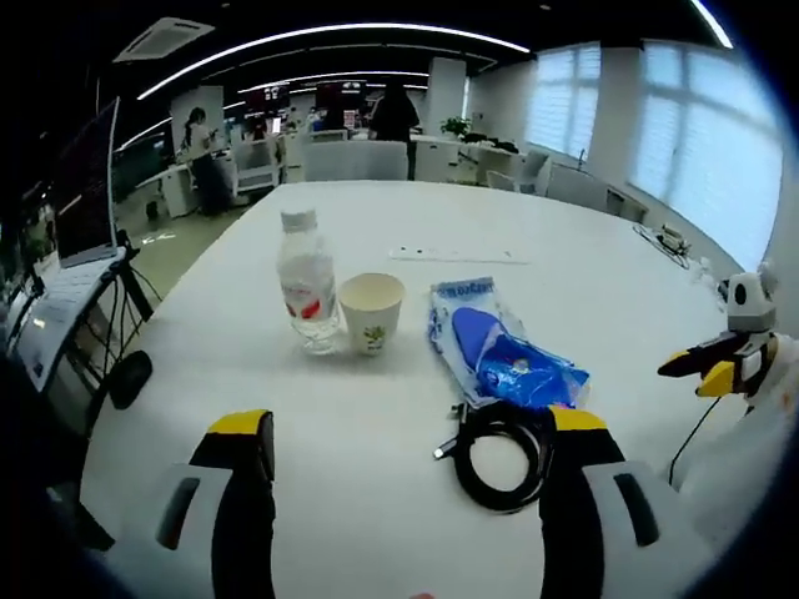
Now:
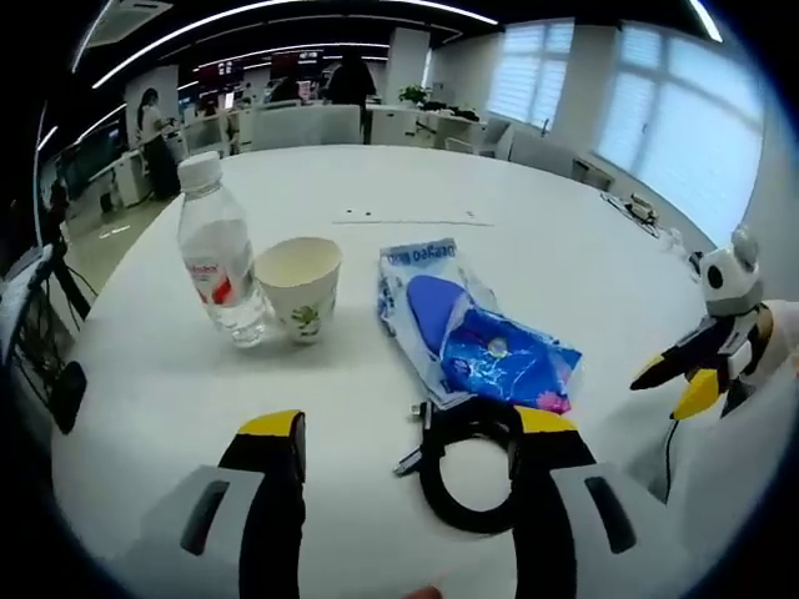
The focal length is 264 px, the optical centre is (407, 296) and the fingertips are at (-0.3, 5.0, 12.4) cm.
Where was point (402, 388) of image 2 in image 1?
[445, 392]
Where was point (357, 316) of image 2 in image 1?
[412, 336]
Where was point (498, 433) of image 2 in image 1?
[518, 433]
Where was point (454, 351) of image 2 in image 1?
[487, 366]
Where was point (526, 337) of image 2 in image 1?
[545, 359]
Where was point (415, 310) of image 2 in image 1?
[458, 334]
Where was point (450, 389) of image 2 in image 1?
[482, 394]
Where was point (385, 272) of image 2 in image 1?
[435, 304]
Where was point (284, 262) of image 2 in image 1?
[360, 291]
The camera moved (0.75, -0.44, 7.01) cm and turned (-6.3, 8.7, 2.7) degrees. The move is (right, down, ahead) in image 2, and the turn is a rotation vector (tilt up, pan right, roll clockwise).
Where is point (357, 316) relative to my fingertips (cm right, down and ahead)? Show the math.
In image 1: (412, 336)
Lens distortion: small
Without the rotation = (412, 336) rotated by (6.3, -8.7, -2.7) degrees = (373, 308)
Disparity in x = 373 - 357 = 16 px
Pixels from centre = 373 - 407 = -34 px
Depth = (focal length * move right - pixels from centre * move ahead) / disparity = (264 * 0.75 - (-34) * 7.01) / 16 = (198 - (-238.34)) / 16 = 436.34 / 16 = 27.3 cm
Right of the camera = (x - centre x) * depth / focal length = (357 - 407) * 27.3 / 264 = -5.2 cm
Down from the camera = (y - centre y) * depth / focal length = (316 - 296) * 27.3 / 264 = 2.1 cm
Offset = (right, down, depth) - fingertips = (-5.2, 2.1, 27.3) - (-0.3, 5.0, 12.4) = (-4.9, -2.9, 14.9) cm
If I closed now, would that point be between the fingertips? no
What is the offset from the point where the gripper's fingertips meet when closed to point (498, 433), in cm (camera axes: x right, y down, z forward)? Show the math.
In image 1: (518, 433)
Lens distortion: too large to triangulate
Estimated depth: about 18.7 cm
Right of the camera: about 7.5 cm
Down from the camera: about 11.3 cm
Offset = (right, down, depth) - fingertips = (7.5, 11.3, 18.7) - (-0.3, 5.0, 12.4) = (7.8, 6.3, 6.3) cm
If I closed now, would that point be between the fingertips? no
